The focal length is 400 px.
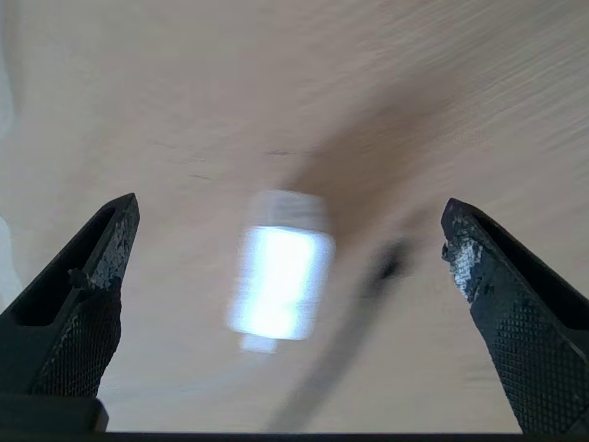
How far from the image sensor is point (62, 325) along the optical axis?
68 mm

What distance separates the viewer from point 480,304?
10.4 centimetres

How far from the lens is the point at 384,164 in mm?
230

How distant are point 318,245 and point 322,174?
40mm

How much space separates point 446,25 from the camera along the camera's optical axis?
0.23m

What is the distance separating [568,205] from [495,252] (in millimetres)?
174

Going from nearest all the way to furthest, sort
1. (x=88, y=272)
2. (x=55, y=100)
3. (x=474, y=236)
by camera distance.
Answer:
1. (x=88, y=272)
2. (x=474, y=236)
3. (x=55, y=100)

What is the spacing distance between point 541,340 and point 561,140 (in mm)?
194

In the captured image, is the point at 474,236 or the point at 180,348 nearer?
the point at 474,236

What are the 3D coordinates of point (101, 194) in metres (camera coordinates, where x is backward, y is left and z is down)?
(-0.223, 0.112, -0.015)

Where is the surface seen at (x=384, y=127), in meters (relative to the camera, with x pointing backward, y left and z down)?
(-0.229, -0.050, -0.052)

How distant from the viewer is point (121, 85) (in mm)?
219

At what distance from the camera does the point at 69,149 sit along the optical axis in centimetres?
22.0

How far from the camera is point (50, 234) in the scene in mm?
223

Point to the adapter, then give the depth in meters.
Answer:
(281,279), 0.233 meters

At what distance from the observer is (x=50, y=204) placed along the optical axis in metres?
0.22

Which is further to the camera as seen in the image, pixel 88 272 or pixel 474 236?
pixel 474 236

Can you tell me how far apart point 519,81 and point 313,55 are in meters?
0.11
